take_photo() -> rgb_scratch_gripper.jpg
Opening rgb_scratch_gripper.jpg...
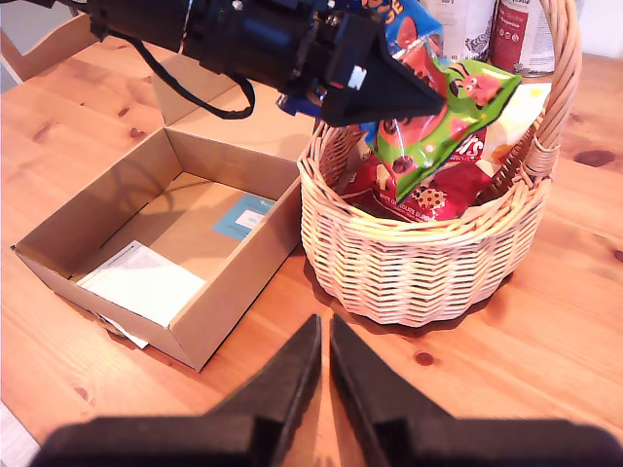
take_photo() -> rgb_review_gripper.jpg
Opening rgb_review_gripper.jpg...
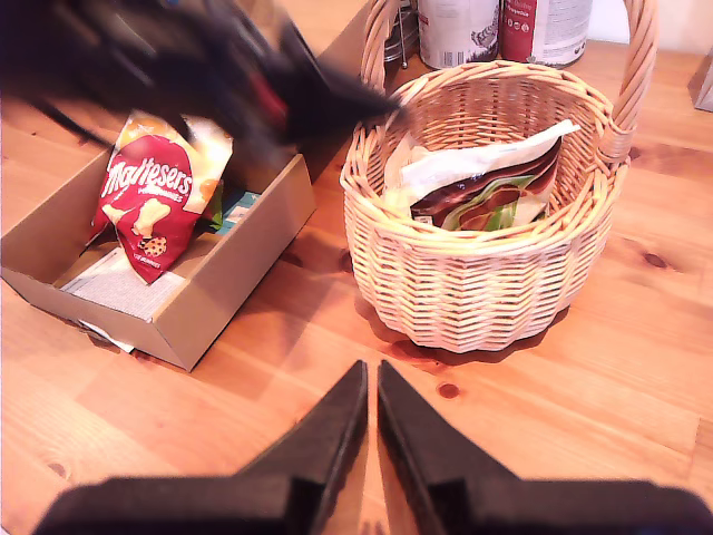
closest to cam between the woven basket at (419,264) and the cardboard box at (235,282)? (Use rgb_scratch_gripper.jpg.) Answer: woven basket
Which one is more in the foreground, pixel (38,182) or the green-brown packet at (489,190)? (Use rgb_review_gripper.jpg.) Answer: green-brown packet at (489,190)
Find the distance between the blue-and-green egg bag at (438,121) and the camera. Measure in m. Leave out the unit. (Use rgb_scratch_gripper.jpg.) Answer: 0.28
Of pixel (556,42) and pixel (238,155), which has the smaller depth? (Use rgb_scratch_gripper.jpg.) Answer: pixel (556,42)
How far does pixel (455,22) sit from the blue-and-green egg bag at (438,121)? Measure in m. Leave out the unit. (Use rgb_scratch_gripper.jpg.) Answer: 0.36
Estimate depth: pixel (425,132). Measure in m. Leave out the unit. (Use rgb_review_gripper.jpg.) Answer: 0.42
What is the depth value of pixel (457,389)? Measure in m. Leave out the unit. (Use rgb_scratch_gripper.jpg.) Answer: 0.33
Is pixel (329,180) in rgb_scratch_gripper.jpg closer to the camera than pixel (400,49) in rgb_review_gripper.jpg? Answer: yes
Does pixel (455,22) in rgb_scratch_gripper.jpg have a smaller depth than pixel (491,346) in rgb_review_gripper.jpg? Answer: no
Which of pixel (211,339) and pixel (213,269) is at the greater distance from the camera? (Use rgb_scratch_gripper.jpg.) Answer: pixel (213,269)
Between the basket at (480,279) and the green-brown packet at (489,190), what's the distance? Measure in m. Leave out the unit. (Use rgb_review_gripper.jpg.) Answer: 0.07
